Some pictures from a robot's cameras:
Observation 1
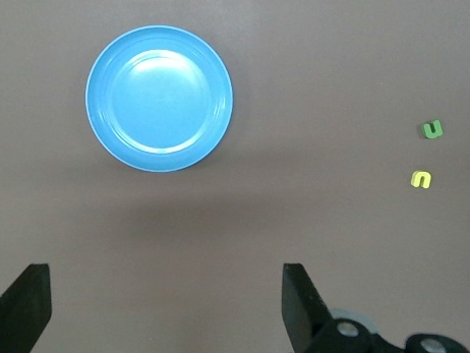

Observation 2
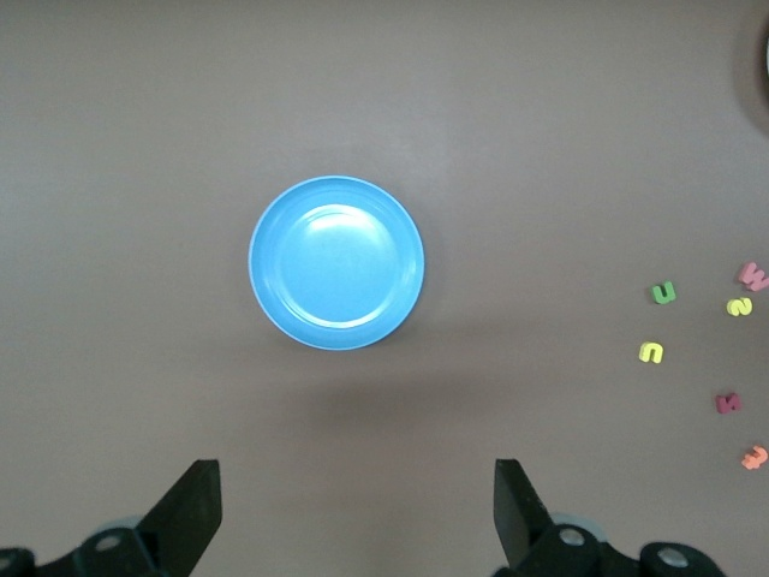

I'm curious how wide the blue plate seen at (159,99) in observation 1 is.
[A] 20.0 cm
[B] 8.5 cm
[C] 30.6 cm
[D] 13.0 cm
A

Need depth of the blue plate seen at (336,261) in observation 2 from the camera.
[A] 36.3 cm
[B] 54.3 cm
B

